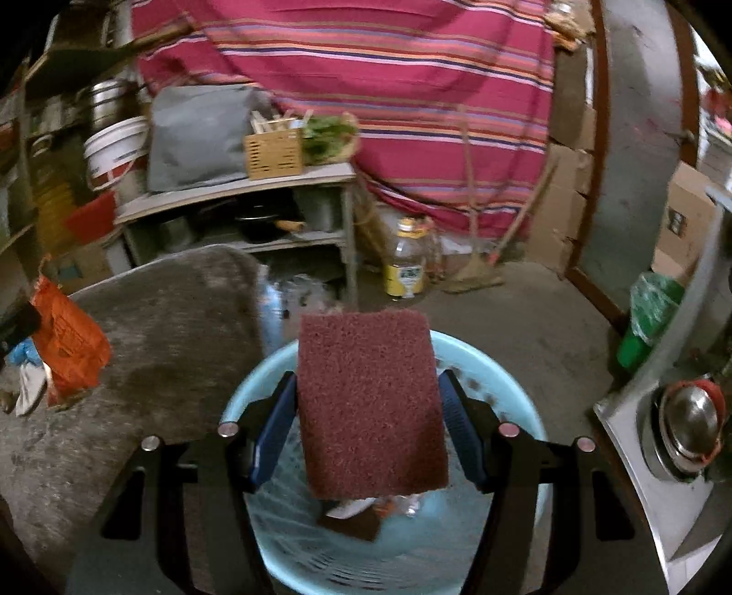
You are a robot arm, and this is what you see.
When the surface at (474, 509) and the surface at (182, 100) are compared by distance to the camera, the closer is the surface at (474, 509).
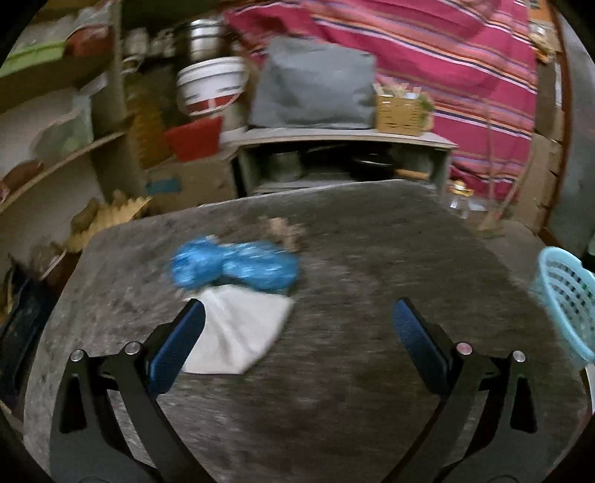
When the surface at (402, 227) and the surface at (200, 67) are compared by distance to the camera, the closer is the surface at (402, 227).
